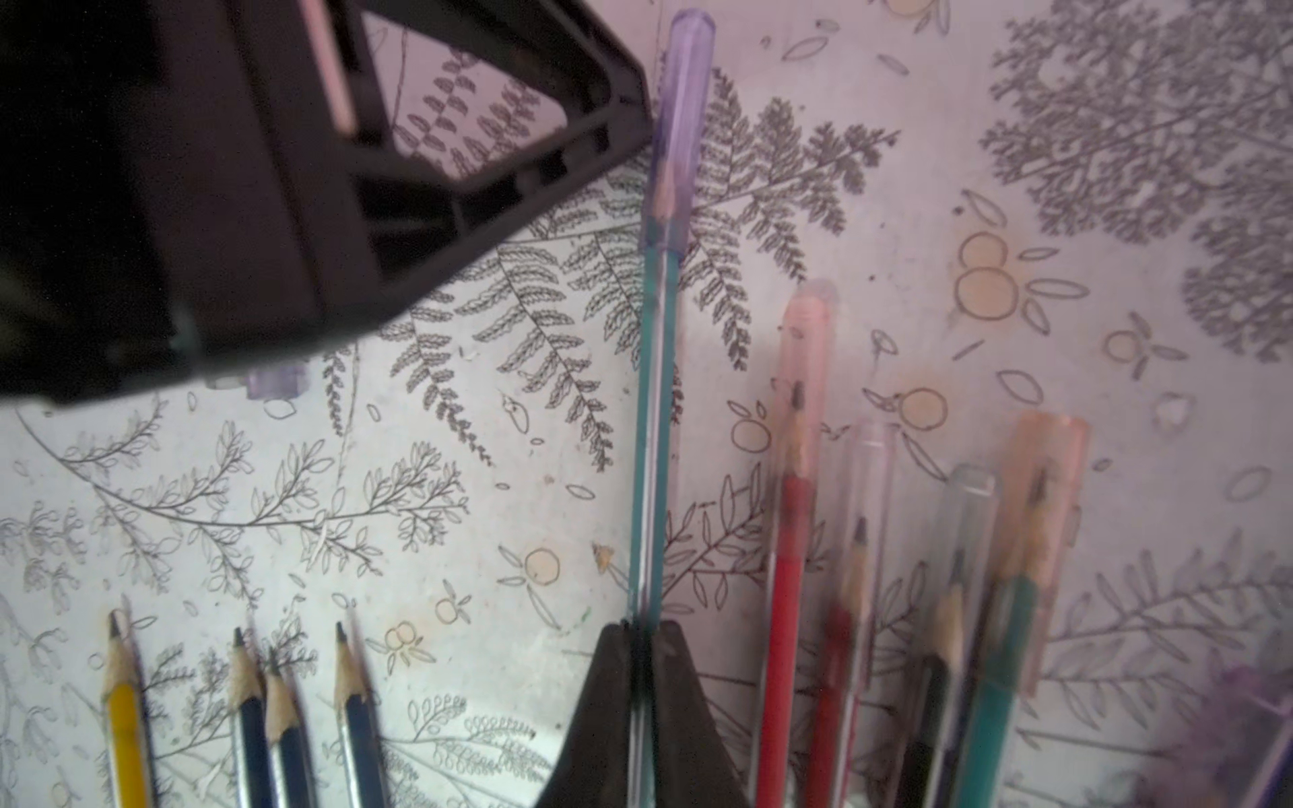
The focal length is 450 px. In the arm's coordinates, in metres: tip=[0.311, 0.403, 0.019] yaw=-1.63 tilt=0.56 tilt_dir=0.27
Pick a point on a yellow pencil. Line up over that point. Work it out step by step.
Yellow pencil: at (128, 742)
Going straight down, the gripper lands at: (647, 642)
Offset right in the picture ≈ -0.145 m
Offset up in the picture ≈ -0.038 m
Picture right, in the arm's axes = (cos(yaw), sin(yaw)) = (cos(-1.63), sin(-1.63)) = (-0.059, -0.998)
Picture up, in the arm's axes = (-sin(yaw), cos(yaw)) = (0.998, -0.059)
Move = offset right * picture right + offset up * picture up = -0.145 * (-0.059, -0.998) + (-0.038) * (0.998, -0.059) = (-0.029, 0.147) m
New position = tip + move = (0.311, 0.403) + (-0.029, 0.147) = (0.282, 0.550) m
Distance to move = sqrt((-0.029)^2 + 0.147^2) = 0.150 m
Lined up already (within 0.02 m)? 0.150 >= 0.02, so no
